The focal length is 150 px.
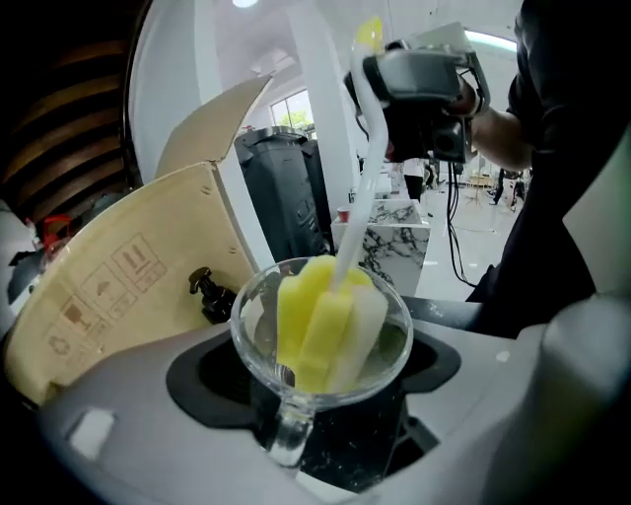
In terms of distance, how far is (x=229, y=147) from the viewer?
0.205 m

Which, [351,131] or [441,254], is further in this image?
[441,254]

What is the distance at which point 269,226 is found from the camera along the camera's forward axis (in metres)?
0.789

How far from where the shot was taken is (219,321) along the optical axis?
19.8 centimetres

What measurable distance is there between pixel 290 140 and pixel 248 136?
274mm

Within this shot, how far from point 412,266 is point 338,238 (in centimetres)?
39.0

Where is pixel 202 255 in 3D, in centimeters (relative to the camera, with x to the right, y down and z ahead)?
(-19.0, 1.2, 21.4)

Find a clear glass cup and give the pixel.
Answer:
(293, 434)

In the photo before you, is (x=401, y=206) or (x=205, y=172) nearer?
(x=205, y=172)

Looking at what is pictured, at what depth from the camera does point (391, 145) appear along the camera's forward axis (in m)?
0.129

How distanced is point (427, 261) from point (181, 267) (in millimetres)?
1985

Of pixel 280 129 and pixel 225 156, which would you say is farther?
pixel 280 129

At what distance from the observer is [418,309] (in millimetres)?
213

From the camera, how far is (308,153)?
3.674 feet

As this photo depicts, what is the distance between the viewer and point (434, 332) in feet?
0.185

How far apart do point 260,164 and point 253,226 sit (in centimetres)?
32.6

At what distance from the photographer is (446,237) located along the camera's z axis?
1.735 m

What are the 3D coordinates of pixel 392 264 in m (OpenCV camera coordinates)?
(0.379, 0.079, 0.683)
